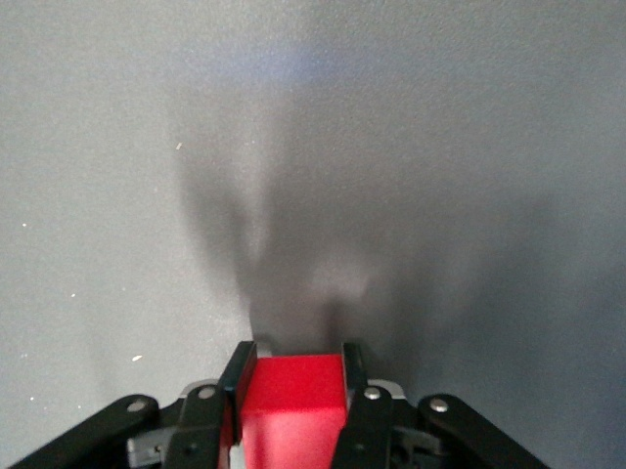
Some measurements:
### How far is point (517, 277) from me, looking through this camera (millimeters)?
150 millimeters from the camera.

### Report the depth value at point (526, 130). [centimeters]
The depth is 13.1 centimeters.

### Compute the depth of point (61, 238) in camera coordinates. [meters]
Around 0.151 meters.

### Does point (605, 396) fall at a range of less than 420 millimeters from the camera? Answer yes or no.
Yes.

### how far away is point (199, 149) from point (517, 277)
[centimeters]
Roughly 13.3 centimeters in a straight line.

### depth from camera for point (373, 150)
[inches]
Around 5.3 inches.

